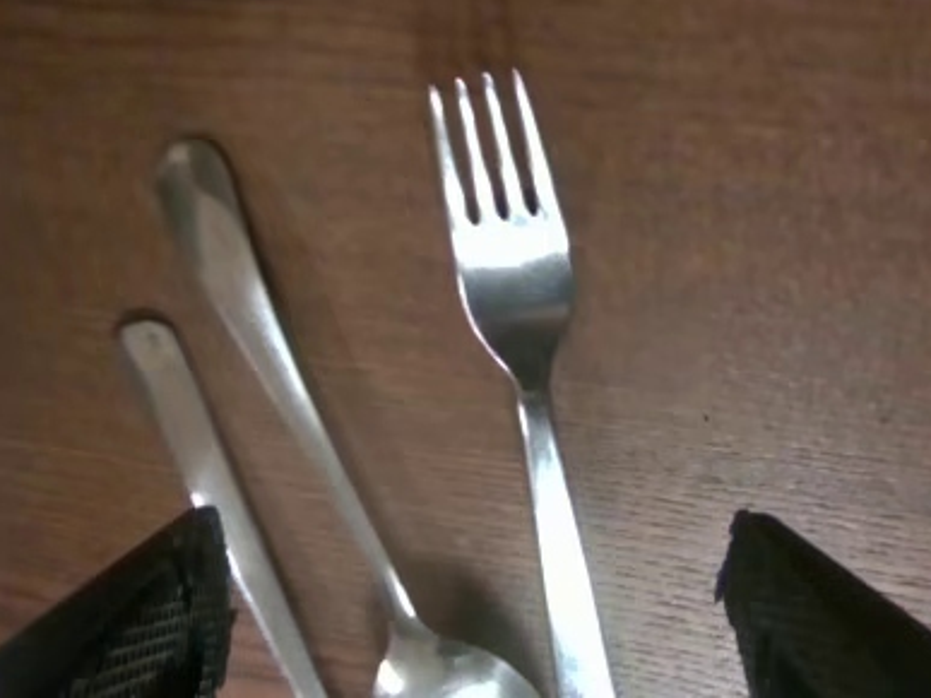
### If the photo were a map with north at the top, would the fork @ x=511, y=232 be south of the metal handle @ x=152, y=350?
No

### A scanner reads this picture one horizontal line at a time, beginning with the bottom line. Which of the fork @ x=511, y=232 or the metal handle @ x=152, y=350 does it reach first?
The metal handle

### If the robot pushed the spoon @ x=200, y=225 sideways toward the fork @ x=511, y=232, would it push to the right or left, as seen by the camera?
Right

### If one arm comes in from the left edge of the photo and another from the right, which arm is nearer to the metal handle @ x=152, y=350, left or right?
Left

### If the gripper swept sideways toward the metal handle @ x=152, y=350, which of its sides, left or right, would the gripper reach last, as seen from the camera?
Left

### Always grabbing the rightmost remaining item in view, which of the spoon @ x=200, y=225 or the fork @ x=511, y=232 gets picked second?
The spoon

